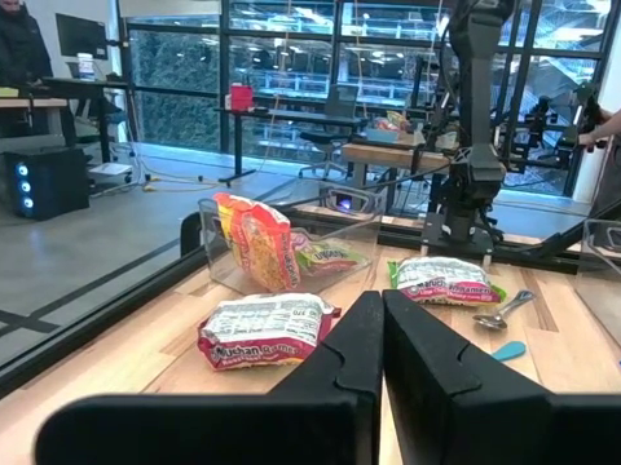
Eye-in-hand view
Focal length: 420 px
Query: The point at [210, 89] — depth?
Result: Its depth is about 486.7cm.
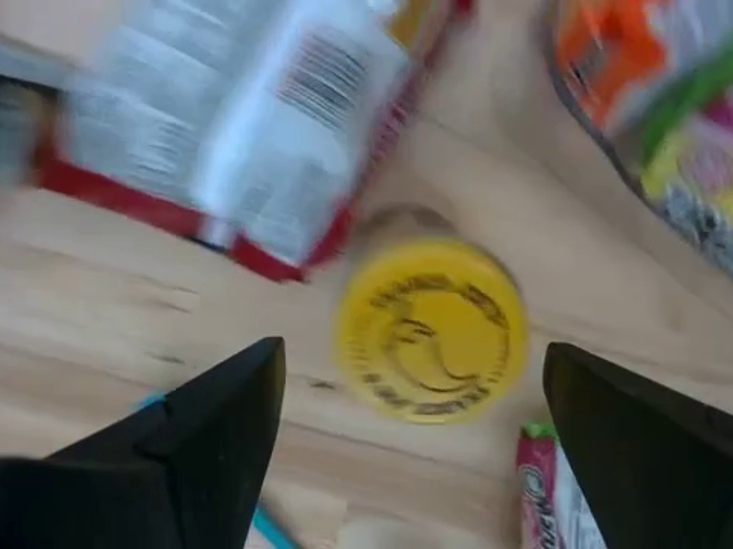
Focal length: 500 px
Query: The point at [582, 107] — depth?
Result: Its depth is about 15.3cm.
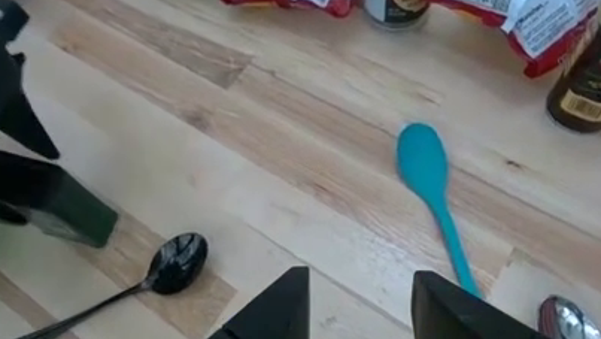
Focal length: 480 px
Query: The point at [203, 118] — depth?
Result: Its depth is about 41.4cm.
